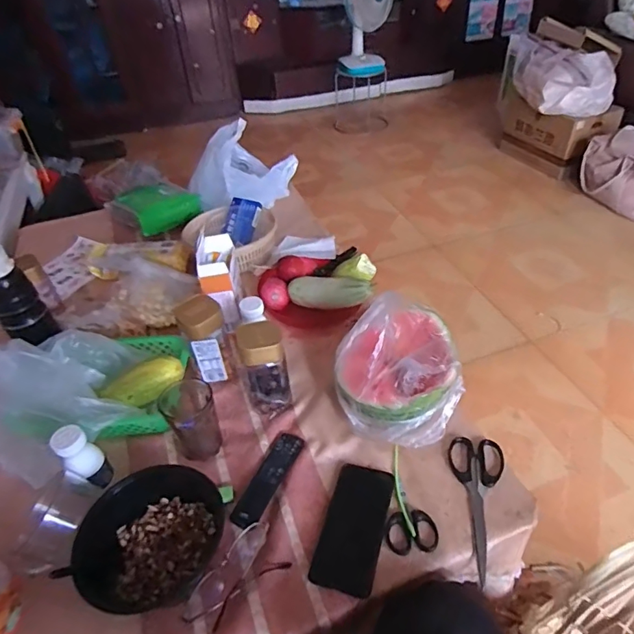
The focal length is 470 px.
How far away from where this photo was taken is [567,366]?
1346 mm

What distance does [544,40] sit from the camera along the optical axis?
1.996 metres

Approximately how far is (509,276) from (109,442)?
4.514 ft

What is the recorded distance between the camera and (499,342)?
1435mm

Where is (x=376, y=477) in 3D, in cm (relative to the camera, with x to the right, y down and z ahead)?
(8.5, 22.8, 65.9)

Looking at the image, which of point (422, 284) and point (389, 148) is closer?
point (422, 284)

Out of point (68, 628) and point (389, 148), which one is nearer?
point (68, 628)

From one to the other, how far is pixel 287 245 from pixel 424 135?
183.1cm

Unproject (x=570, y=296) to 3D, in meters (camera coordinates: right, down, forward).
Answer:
(0.846, -0.065, 1.536)

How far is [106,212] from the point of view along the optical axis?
4.221 feet

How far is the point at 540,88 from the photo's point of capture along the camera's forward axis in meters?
2.005

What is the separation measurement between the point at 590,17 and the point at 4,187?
2.538m

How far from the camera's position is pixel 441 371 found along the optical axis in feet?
2.041

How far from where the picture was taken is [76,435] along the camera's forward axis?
2.017 ft

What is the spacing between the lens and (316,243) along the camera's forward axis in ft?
3.470

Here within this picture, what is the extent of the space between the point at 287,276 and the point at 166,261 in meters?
0.313

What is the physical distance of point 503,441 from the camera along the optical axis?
44.96 inches

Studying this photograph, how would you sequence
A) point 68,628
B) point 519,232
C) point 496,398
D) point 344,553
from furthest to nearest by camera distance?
point 519,232, point 496,398, point 344,553, point 68,628

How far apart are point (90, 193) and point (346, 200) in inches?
39.42

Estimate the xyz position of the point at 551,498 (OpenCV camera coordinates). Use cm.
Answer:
(53.9, 41.5, 105.0)

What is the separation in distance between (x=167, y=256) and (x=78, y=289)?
20.2 centimetres

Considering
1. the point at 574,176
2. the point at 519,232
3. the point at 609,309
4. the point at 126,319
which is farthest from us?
the point at 574,176

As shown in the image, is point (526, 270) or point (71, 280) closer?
point (71, 280)
